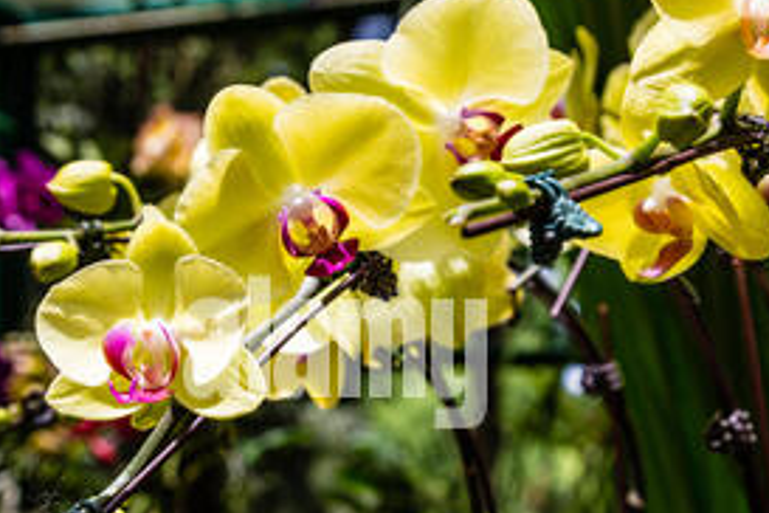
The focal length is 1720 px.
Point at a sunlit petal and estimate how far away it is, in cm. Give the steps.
Position in the image: (471, 46)
Endpoints: (384, 49), (547, 46)
Size in the image = sqrt((547 - 384)^2 + (49 - 46)^2) = 163 px
Physical size: about 6.9 cm
Depth = focal length * physical size / size in the image = 1720 * 6.9 / 163 = 72.8 cm
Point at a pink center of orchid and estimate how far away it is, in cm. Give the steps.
Position in the image: (666, 226)
Endpoints: (666, 193), (666, 272)
Size in the image = 272 - 193 = 79 px
Physical size: about 3.4 cm
Depth = focal length * physical size / size in the image = 1720 * 3.4 / 79 = 74.0 cm
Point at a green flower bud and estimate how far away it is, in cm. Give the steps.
Position in the image: (547, 150)
Endpoints: (502, 150), (587, 147)
Size in the image = sqrt((587 - 502)^2 + (150 - 147)^2) = 85 px
Physical size: about 3.3 cm
Depth = focal length * physical size / size in the image = 1720 * 3.3 / 85 = 66.8 cm
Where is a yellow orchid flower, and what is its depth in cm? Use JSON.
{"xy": [454, 91], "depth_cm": 73.8}
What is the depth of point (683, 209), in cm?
73.1
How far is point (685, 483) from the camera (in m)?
0.993
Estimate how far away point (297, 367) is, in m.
0.791
